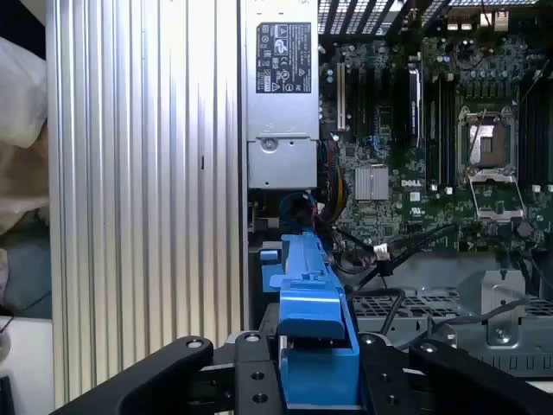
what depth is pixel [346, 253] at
I'd estimate 461 mm.
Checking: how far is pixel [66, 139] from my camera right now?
Its depth is about 479 mm.
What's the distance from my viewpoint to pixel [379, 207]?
Its depth is about 455 mm.
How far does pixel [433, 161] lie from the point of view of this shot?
About 440 mm from the camera.
